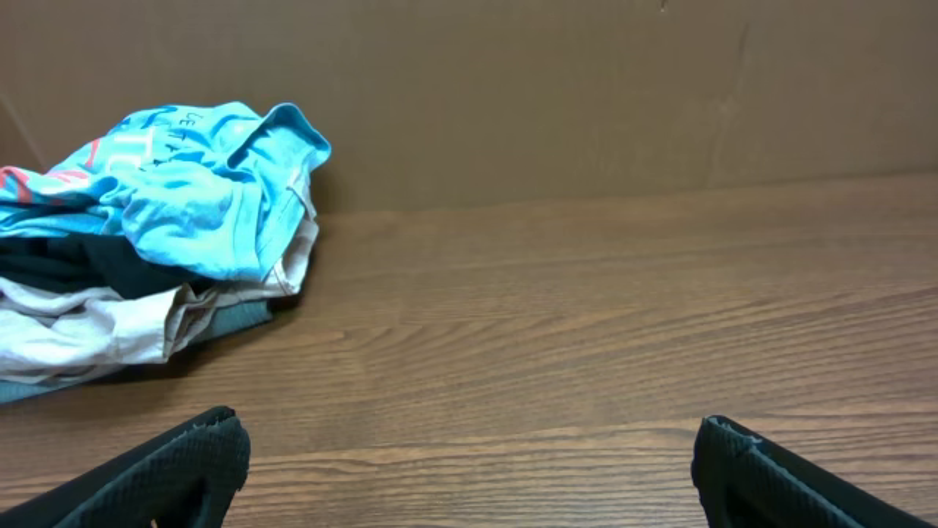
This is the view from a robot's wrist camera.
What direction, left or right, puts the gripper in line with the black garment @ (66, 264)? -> Left.
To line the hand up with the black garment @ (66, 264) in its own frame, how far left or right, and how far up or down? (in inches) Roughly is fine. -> Left: 12 inches, down: 3 inches.
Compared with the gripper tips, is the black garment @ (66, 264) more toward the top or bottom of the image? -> Top.
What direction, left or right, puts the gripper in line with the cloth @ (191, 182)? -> Left.
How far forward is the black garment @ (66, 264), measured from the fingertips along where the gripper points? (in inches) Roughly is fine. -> About 9 inches.
